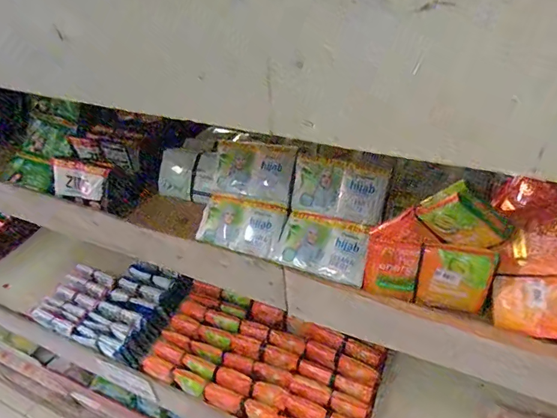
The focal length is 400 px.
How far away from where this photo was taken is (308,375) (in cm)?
52.5

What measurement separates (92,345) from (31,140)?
30.8 centimetres

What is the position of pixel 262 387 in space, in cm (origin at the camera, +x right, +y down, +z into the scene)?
(-2.0, 23.0, 51.7)

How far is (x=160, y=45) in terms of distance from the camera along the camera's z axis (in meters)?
0.536

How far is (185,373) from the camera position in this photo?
53.4 cm

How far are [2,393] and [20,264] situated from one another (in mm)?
639

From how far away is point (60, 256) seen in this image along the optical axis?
90.3 cm

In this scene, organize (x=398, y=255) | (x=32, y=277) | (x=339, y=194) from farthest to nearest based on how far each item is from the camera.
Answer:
(x=32, y=277) > (x=339, y=194) > (x=398, y=255)

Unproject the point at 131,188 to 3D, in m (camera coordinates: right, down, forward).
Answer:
(-0.178, -0.025, 0.485)

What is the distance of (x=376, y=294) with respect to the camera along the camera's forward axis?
36.2 centimetres

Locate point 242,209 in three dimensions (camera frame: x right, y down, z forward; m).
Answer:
(-0.037, 0.000, 0.412)

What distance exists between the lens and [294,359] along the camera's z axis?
54.2cm

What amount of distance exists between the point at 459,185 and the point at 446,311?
113 mm

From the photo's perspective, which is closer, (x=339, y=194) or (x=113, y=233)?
(x=339, y=194)

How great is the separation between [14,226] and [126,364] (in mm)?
499

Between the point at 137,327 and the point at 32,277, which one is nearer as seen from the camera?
the point at 137,327

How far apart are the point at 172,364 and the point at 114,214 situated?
8.68 inches

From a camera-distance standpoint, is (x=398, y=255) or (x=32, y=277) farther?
(x=32, y=277)

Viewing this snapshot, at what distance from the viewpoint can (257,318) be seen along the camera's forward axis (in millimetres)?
602

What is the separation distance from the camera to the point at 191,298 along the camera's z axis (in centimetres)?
63.4

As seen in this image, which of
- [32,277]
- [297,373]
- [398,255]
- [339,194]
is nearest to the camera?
[398,255]

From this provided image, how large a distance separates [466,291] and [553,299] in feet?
0.195

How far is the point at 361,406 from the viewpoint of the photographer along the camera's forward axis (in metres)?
0.484
